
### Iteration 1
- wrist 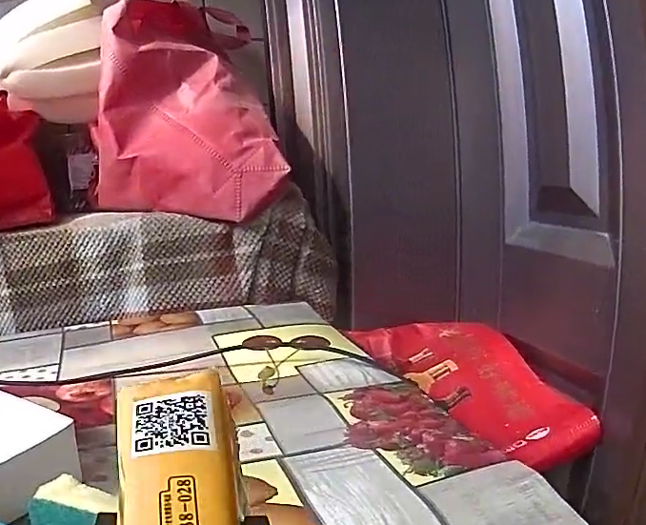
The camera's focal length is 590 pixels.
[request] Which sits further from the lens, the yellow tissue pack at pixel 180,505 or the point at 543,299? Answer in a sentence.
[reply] The point at 543,299 lies farther out.

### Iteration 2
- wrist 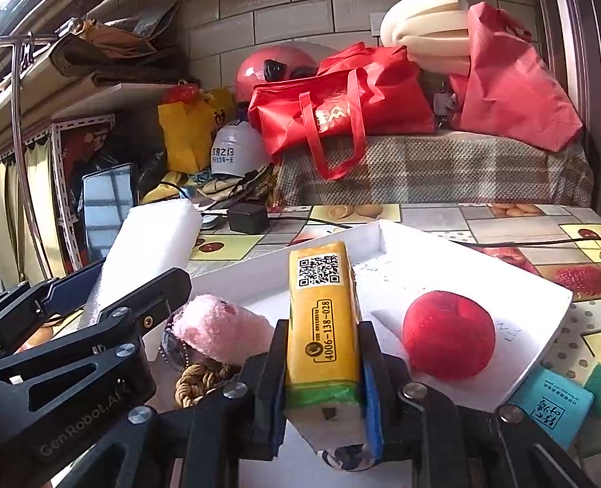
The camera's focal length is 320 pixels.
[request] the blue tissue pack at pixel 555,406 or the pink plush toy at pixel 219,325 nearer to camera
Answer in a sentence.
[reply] The blue tissue pack is in front.
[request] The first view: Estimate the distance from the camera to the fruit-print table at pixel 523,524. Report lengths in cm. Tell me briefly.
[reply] Somewhere near 27.3 cm.
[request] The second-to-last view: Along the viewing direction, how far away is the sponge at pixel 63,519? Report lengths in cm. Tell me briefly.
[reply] 22.8 cm from the camera.
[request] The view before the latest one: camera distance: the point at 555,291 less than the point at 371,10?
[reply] yes
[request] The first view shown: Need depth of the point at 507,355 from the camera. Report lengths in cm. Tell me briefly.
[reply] Somewhere near 73.7 cm.
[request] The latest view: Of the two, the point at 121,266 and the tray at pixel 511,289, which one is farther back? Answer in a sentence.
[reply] The tray at pixel 511,289 is the more distant one.
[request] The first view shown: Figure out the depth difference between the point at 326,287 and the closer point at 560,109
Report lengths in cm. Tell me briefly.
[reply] Close to 18.8 cm.
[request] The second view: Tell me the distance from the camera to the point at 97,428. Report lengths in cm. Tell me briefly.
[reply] Maybe 6.9 cm.
